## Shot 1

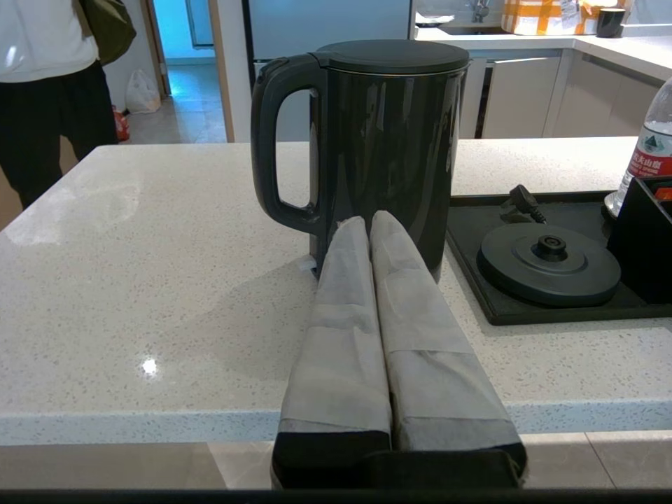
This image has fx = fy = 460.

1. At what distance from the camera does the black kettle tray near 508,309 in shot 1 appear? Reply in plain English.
About 454 millimetres.
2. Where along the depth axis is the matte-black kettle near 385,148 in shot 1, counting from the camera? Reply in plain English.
I'd say 372 millimetres.
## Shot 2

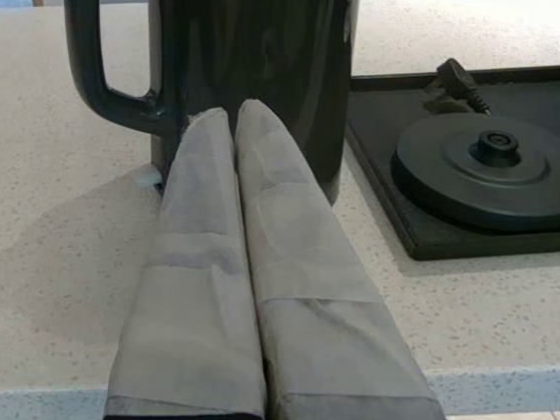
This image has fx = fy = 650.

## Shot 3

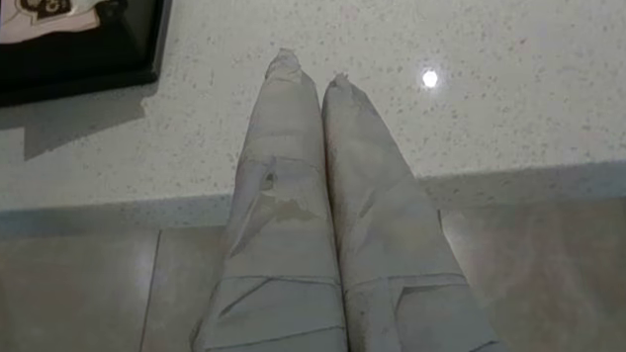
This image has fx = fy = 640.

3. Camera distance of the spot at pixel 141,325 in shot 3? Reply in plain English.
Roughly 1339 millimetres.
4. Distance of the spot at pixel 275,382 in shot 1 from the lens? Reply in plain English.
The spot at pixel 275,382 in shot 1 sits about 380 millimetres away.
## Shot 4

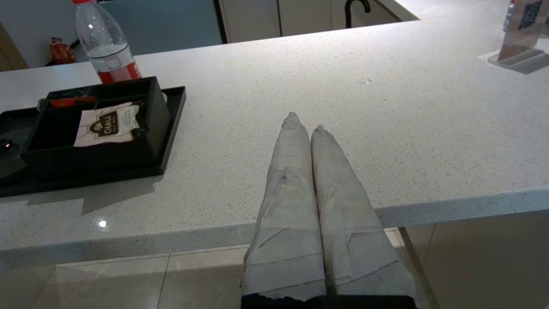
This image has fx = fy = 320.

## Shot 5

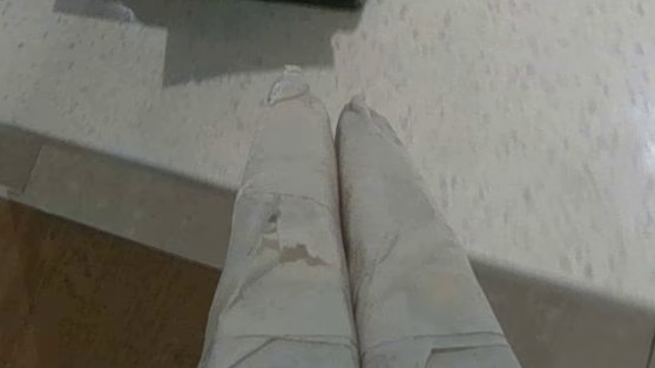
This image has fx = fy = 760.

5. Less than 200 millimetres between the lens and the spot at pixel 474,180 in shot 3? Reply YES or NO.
NO
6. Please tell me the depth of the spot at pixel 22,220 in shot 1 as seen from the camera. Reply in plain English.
I'd say 619 millimetres.
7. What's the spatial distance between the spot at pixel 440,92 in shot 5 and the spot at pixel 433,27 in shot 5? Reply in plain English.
Close to 33 millimetres.
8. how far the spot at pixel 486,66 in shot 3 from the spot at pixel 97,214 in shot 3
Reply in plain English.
I'd say 274 millimetres.
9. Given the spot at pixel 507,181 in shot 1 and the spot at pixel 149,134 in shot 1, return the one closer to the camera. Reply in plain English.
I'd say the spot at pixel 507,181 in shot 1.
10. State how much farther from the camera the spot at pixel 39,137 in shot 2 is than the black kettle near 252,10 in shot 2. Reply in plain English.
By about 189 millimetres.
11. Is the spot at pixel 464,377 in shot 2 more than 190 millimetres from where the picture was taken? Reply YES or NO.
YES
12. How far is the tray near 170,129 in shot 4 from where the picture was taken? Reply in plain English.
It's 514 millimetres away.
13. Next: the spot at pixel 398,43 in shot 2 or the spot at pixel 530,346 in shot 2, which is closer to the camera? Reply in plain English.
The spot at pixel 530,346 in shot 2.
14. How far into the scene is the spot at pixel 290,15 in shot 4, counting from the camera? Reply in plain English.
The depth is 2045 millimetres.
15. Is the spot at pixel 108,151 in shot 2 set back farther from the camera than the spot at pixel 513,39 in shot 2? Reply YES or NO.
NO
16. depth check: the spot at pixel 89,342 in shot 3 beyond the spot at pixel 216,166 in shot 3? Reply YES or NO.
YES
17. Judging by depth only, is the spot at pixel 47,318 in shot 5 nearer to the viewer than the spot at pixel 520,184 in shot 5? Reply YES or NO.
NO
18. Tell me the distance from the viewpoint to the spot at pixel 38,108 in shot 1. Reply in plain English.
It's about 1440 millimetres away.
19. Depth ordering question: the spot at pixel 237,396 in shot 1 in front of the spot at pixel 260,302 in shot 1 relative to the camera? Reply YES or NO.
YES
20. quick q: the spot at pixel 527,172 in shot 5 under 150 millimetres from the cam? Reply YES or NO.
NO
